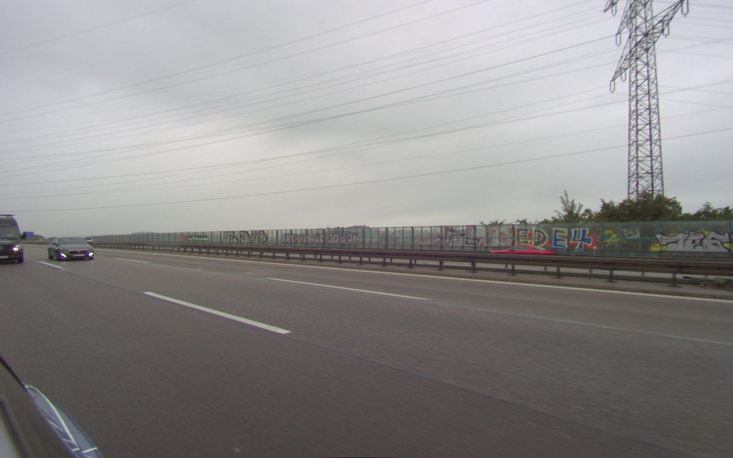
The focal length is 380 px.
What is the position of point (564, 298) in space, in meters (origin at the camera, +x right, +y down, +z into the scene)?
(4.33, 1.46, 8.10)

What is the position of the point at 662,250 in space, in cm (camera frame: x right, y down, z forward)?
(1996, 150, 2522)

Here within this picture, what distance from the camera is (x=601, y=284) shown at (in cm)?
997

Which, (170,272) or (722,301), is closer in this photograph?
(722,301)

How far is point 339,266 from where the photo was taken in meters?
16.2

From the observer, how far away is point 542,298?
324 inches

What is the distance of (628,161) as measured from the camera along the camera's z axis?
4729 centimetres

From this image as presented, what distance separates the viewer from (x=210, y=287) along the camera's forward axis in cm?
1078

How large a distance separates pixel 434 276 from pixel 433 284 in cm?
240

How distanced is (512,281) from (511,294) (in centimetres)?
259

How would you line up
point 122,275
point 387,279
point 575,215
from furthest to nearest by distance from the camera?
point 575,215 > point 122,275 > point 387,279

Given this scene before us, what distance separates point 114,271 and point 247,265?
5389 mm

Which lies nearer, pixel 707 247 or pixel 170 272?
pixel 170 272

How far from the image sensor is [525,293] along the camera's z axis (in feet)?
29.3

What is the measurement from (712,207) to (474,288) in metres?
54.2

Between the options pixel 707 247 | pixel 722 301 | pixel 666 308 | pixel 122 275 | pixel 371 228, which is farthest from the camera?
pixel 371 228

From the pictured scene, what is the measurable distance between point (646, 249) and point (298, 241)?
3821 centimetres

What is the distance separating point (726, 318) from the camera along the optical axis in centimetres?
606

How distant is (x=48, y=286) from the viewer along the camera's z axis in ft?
37.7

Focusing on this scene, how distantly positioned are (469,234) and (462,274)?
23.3 metres

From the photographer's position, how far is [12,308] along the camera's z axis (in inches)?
311

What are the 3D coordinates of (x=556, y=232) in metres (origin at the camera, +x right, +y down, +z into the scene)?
(15.25, 0.36, 29.76)

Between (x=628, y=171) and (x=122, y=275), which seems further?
(x=628, y=171)
